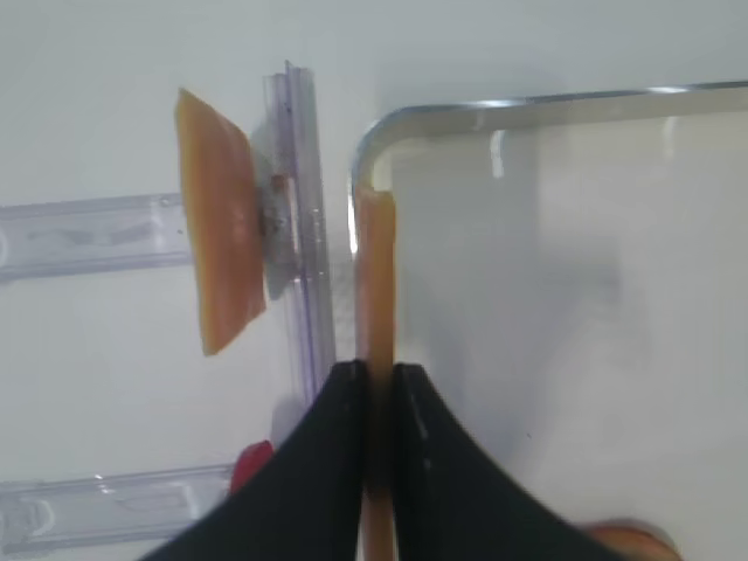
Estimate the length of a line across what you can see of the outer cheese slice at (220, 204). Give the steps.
True size ≈ 8.0 cm
Edges: (207, 104), (238, 332)
Apparent size = √((238 - 207)² + (332 - 104)²) = 230 px
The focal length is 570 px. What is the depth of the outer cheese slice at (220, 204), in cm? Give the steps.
Distance from the camera = focal length · true size / apparent size = 570 · 8.0 / 230 = 19.8 cm
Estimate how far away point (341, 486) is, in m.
0.077
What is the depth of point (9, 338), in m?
0.276
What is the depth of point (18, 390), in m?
0.278
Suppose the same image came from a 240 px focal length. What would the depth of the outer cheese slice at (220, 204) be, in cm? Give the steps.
Distance from the camera = focal length · true size / apparent size = 240 · 8.0 / 230 = 8.3 cm
